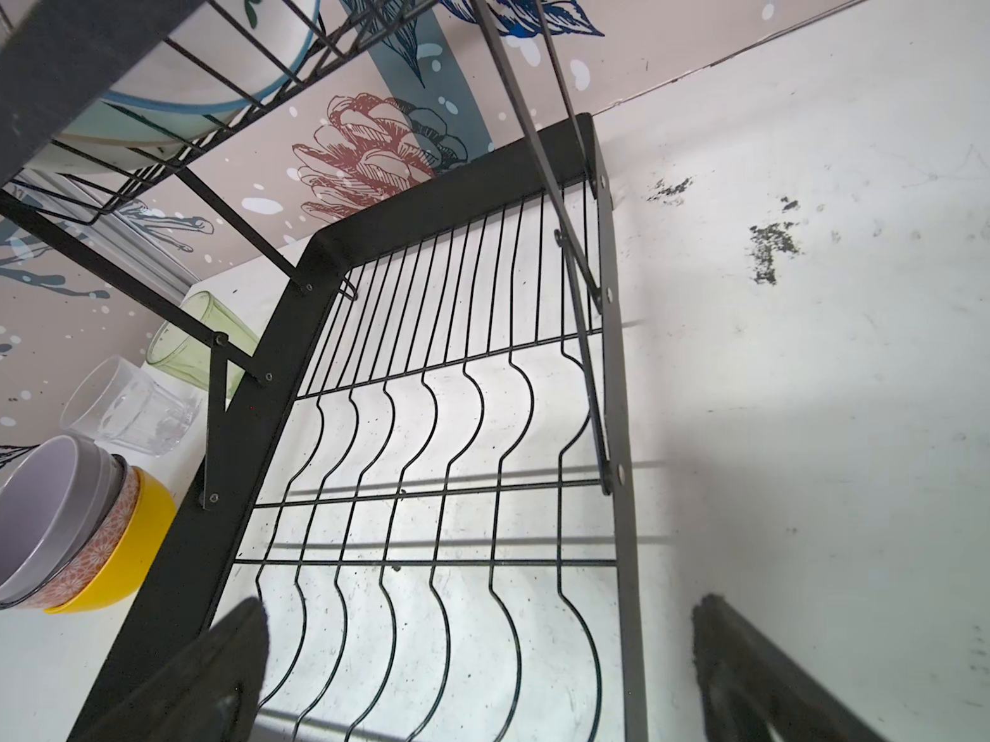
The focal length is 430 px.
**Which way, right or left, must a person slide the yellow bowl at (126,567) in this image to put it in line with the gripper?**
Right.

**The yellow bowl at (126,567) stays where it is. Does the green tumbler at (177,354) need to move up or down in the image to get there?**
Down.

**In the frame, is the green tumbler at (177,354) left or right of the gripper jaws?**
Left.

